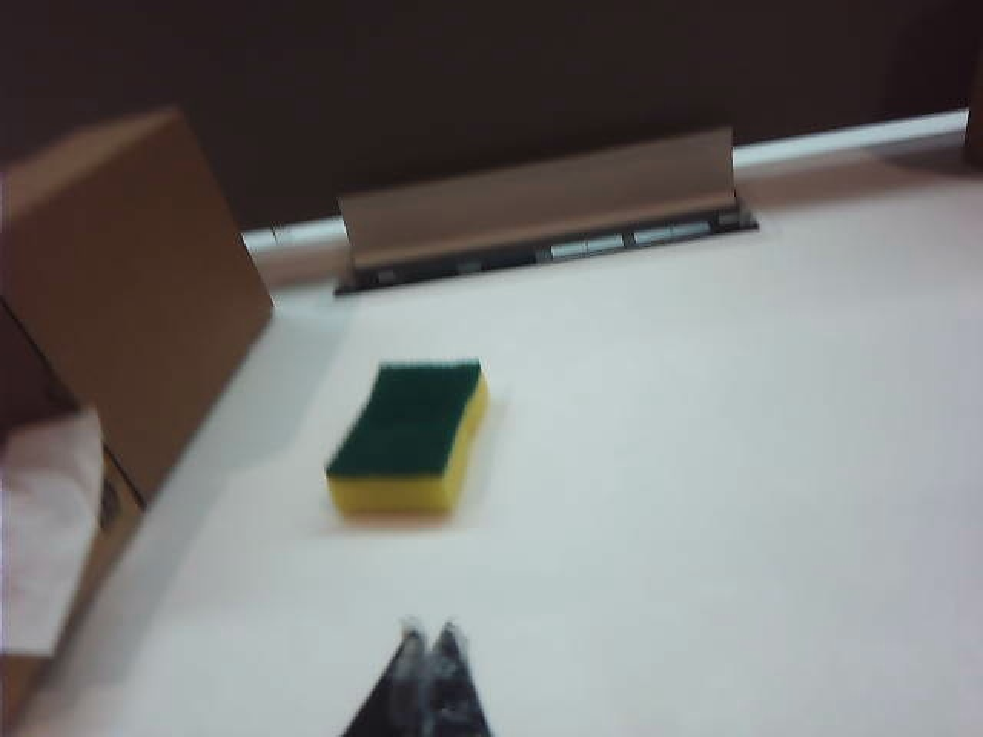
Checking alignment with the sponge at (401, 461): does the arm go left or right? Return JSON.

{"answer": "left"}

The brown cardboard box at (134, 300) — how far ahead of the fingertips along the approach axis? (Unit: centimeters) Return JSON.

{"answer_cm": 33.2}

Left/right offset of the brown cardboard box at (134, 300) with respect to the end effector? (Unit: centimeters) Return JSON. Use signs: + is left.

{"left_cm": 22.9}

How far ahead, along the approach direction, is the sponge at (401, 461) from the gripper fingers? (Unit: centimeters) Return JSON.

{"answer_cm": 23.3}

